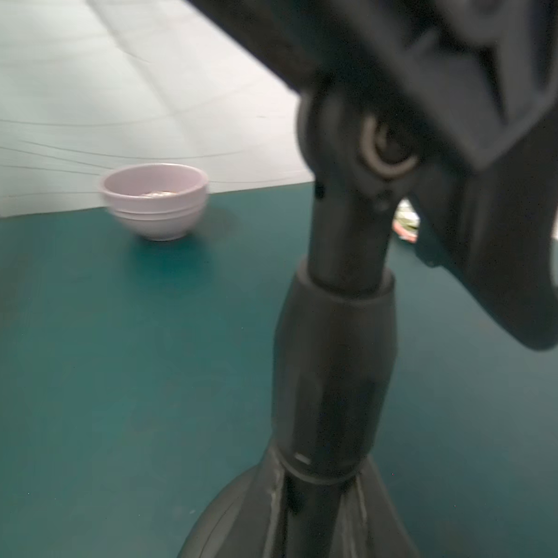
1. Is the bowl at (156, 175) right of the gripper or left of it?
The answer is left.
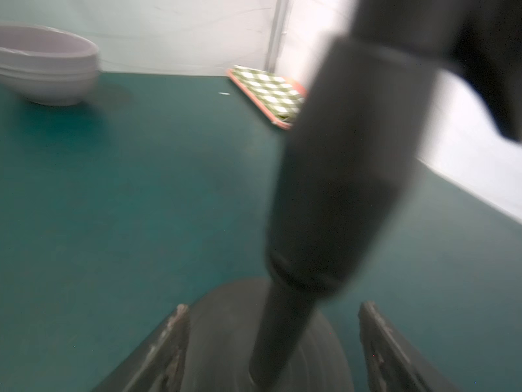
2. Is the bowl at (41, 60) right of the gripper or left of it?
The answer is left.
